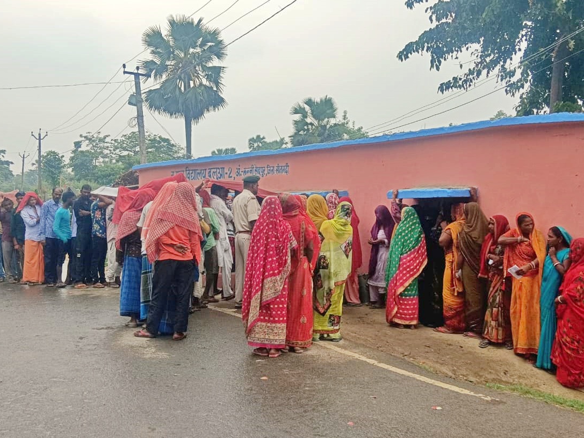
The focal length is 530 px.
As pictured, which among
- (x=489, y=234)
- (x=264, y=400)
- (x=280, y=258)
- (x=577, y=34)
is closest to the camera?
(x=264, y=400)

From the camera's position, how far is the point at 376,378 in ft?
15.2

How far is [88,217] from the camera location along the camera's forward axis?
9.65 m

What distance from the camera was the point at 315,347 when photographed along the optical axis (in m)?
5.62

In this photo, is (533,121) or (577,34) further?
(577,34)

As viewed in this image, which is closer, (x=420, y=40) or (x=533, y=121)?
(x=533, y=121)

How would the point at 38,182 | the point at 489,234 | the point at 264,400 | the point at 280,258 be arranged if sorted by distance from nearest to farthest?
1. the point at 264,400
2. the point at 280,258
3. the point at 489,234
4. the point at 38,182

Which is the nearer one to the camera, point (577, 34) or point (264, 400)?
point (264, 400)

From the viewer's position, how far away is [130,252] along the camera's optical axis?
637 centimetres

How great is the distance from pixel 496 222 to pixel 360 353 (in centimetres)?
221

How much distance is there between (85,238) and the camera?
9.71 m

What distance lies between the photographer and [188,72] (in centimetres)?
2526

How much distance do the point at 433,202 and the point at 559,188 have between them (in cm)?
198

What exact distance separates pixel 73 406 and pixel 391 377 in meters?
2.56

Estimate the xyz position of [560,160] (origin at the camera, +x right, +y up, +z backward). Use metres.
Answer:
(2.94, 0.63, -5.74)

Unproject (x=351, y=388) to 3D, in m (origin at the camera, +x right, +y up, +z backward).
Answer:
(0.49, -1.39, -4.35)

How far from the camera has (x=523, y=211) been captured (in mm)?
6111

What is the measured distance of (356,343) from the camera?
5871 mm

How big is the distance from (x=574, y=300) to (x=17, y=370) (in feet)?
17.1

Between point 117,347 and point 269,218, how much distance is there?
6.74 feet

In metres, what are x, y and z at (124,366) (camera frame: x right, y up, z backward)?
(-1.50, -1.32, -4.86)

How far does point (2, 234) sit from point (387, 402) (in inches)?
372

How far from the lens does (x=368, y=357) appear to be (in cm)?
532
